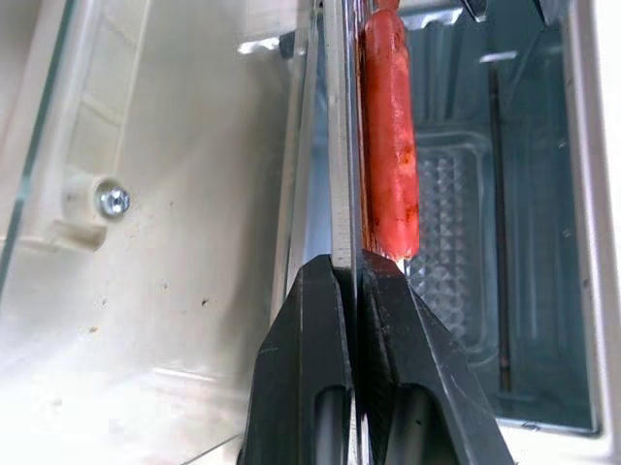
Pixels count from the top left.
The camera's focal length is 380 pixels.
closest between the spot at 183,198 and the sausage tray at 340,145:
The sausage tray at 340,145.
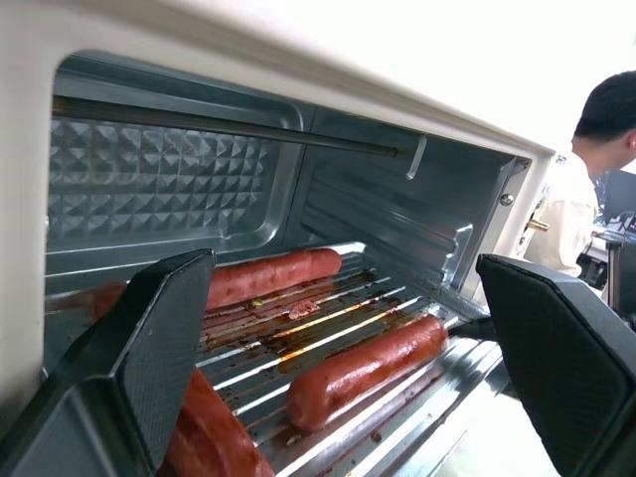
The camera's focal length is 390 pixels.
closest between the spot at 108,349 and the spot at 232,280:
The spot at 108,349.
